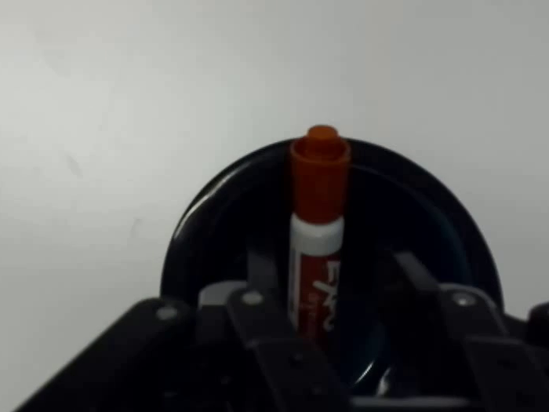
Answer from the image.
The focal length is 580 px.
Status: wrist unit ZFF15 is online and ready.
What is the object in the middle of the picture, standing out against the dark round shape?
A marker
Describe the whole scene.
A marker with an orange-red cap and a white and dark red body is seen against a shiny, dark, round dish. The dish sits on a plain pale surface, and the dark parts of a gripper fill the bottom of the view.
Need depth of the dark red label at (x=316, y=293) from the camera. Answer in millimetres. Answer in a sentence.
Its depth is about 195 mm.
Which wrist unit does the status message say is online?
ZFF15
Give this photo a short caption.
Marker over a dark bowl or plate
